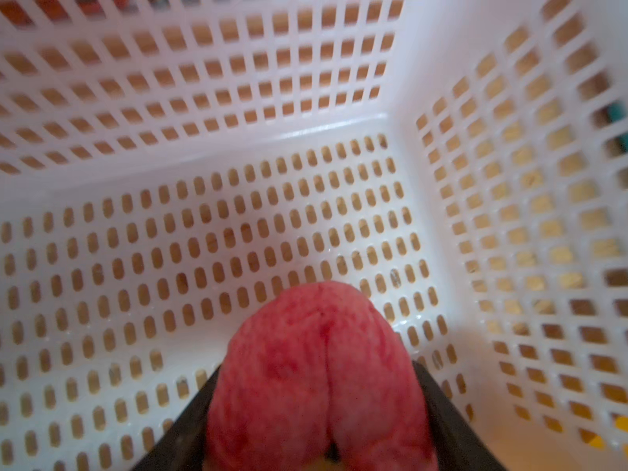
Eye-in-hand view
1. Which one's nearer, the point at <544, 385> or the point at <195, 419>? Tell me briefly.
That's the point at <195, 419>.
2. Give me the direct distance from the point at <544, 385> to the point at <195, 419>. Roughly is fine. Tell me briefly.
0.15 m or so.
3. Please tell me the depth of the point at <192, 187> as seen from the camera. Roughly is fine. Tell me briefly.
I'd say 0.15 m.
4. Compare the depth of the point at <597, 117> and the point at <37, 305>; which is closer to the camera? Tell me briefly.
The point at <597, 117>, it seems.
